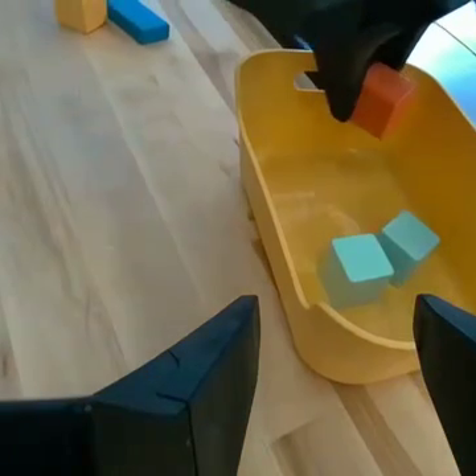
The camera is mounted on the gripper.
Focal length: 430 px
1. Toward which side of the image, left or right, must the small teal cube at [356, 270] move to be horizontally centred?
Left
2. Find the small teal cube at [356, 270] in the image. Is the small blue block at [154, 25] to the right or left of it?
Left
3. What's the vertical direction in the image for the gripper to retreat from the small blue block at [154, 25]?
Down
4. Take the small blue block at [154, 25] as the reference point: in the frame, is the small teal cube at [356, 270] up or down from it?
Down
